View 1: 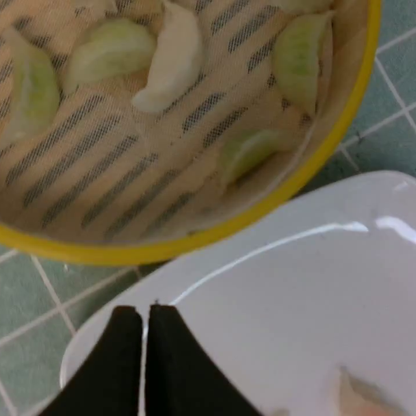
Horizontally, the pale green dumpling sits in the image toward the left.
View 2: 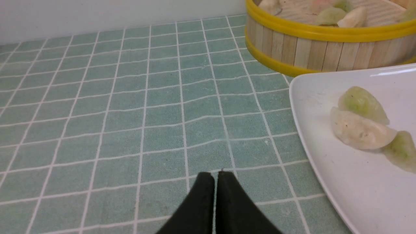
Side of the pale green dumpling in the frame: right.
